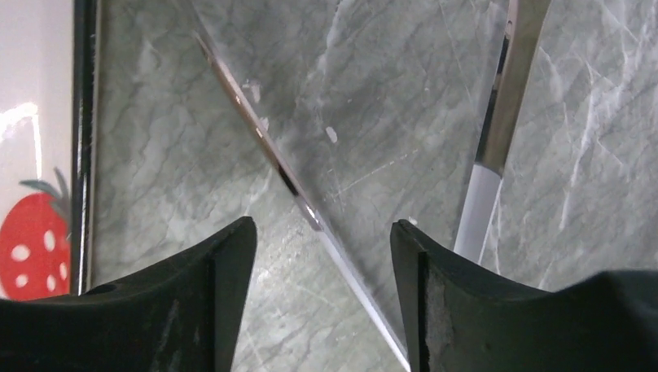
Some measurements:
So how far away from us is pixel (198, 360) in this picture?
a: 14.6 cm
b: 9.3 cm
c: 6.0 cm
b: 9.3 cm
What's the camera depth reading for pixel (280, 126)?
a: 7.5 cm
b: 3.5 cm
c: 16.4 cm
d: 35.6 cm
c: 16.4 cm
I need to know: is pixel (638, 152) nearer the camera than pixel (436, 273) is?
a: Yes
b: No
b: No
Which is at a greater distance from the camera, pixel (229, 258) or pixel (479, 280)?
a: pixel (229, 258)
b: pixel (479, 280)
a: pixel (229, 258)
How far into the scene is pixel (90, 37), counting from the camera?
a: 13.7 cm
b: 20.7 cm
c: 31.3 cm
a: 13.7 cm
